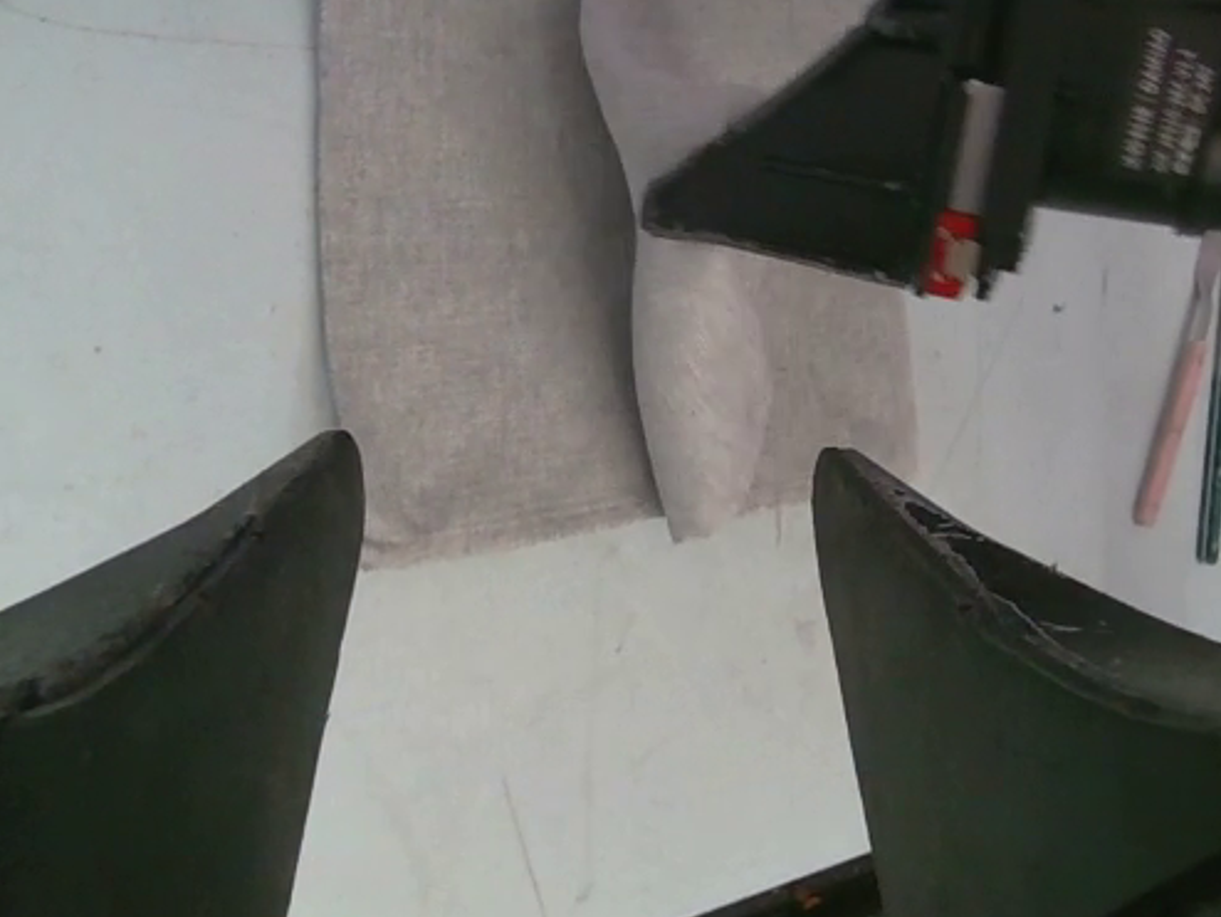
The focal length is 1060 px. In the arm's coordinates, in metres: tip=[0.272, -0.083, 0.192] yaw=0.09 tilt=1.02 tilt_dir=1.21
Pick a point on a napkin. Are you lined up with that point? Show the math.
Napkin: pixel (470, 194)
Where the gripper would land if it went straight down: (215, 409)
Gap right in the picture ≈ 0.082 m
Gap up in the picture ≈ 0.067 m
Picture right, in the arm's axes = (cos(yaw), sin(yaw)) = (cos(0.09), sin(0.09)) = (0.996, 0.090)
Picture up, in the arm's axes = (-sin(yaw), cos(yaw)) = (-0.090, 0.996)
Move = gap right × picture right + gap up × picture up = 0.082 × (0.996, 0.090) + 0.067 × (-0.090, 0.996) = (0.076, 0.074) m
Goal = tip + move = (0.272, -0.083) + (0.076, 0.074) = (0.348, -0.009) m
Length of the move = √(0.076² + 0.074²) = 0.106 m
Lined up (within 0.02 m)? 0.106 ≥ 0.02, so no
